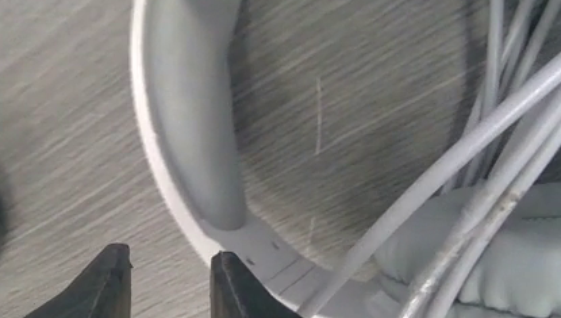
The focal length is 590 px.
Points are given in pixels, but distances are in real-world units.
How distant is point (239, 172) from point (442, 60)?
0.256 feet

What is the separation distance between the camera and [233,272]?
0.394ft

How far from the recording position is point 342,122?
220 mm

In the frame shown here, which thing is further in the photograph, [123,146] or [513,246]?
[123,146]

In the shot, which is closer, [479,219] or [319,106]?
[479,219]

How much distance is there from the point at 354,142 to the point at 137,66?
3.34 inches

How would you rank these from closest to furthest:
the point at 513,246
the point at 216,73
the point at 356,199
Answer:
the point at 513,246 < the point at 216,73 < the point at 356,199

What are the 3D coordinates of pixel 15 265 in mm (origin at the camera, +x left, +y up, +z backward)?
(124, -50, -256)

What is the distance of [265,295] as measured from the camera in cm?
10.7

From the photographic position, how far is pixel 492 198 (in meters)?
0.14

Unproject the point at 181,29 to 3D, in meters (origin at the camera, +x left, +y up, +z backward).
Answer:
(0.032, 0.042, -0.189)

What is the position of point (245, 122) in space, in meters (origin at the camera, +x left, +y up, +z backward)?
(0.014, 0.014, -0.226)

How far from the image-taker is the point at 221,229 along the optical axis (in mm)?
191

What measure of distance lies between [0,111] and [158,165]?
0.10 metres

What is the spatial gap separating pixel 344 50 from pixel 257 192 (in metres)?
0.06

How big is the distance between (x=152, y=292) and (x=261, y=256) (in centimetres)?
7.6

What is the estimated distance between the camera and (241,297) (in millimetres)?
106

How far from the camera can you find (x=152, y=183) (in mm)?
236

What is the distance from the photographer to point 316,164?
0.22m

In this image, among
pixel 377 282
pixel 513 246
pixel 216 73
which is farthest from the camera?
pixel 216 73

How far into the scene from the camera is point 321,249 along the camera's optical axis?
0.755ft

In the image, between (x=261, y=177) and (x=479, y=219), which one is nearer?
(x=479, y=219)

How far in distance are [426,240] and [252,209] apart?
91 millimetres
